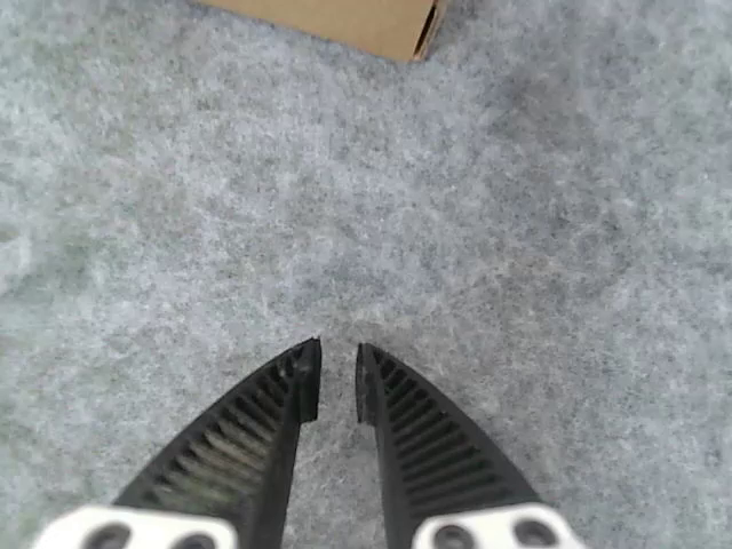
The distance from the camera to the point at <105, 28> is 140 mm.
From the viewpoint of this photo, the point at <122, 468> is 131 mm away.
Straight-line distance, the point at <355, 54> to the point at <501, 406>: 106 mm.
From where the picture was taken, the point at <355, 54> is about 146 mm away.
The camera sees the point at <501, 406> at a depth of 141 mm.
